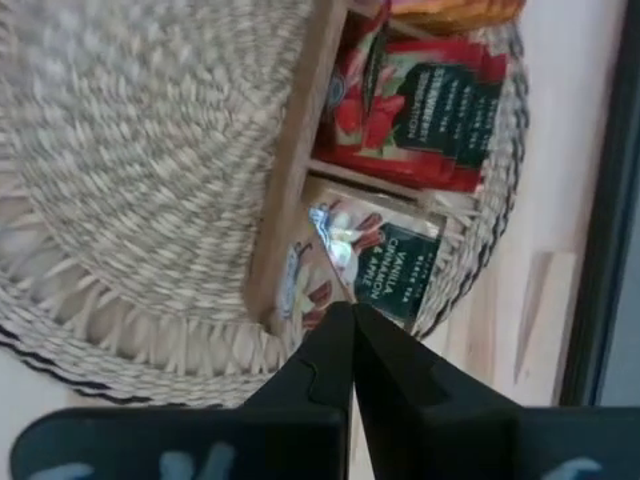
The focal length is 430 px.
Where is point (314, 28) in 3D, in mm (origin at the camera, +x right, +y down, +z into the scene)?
(-3, -112, 229)

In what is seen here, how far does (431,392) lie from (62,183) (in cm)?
22.5

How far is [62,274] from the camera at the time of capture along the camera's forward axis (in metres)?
0.226

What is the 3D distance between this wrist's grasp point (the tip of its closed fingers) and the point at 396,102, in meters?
0.139

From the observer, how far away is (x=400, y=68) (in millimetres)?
213

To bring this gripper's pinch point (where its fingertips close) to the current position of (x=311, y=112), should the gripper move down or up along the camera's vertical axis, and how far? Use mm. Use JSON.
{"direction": "up", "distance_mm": 80}

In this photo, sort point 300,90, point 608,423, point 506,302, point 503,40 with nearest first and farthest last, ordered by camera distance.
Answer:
point 608,423 → point 300,90 → point 503,40 → point 506,302

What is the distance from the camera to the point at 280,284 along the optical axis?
0.211 m

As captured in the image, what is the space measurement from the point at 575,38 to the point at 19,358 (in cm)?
40.6

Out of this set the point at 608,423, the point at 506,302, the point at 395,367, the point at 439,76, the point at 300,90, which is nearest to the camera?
the point at 608,423

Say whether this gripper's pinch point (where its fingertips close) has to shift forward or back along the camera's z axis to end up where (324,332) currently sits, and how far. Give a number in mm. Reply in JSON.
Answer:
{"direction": "back", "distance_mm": 24}

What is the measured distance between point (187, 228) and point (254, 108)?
7.8 cm

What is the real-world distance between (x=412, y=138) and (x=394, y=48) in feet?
0.154

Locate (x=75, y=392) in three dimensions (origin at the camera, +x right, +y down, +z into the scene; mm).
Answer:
(-136, 85, 234)

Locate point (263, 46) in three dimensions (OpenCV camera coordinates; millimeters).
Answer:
(-32, -109, 241)

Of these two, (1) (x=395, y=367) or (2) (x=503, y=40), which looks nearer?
(1) (x=395, y=367)

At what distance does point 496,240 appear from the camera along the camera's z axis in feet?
1.012

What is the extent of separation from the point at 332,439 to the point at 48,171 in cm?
23.7

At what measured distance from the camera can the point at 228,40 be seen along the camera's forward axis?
0.236 metres

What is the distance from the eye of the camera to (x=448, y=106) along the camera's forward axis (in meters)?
0.202

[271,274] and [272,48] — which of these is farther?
[272,48]

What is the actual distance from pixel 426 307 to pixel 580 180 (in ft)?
0.505

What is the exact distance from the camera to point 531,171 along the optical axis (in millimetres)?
310

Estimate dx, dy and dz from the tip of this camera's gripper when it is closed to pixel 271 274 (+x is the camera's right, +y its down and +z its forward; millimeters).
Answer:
(-31, -3, 99)

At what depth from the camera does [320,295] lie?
8.35 inches

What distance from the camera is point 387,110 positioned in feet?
0.710
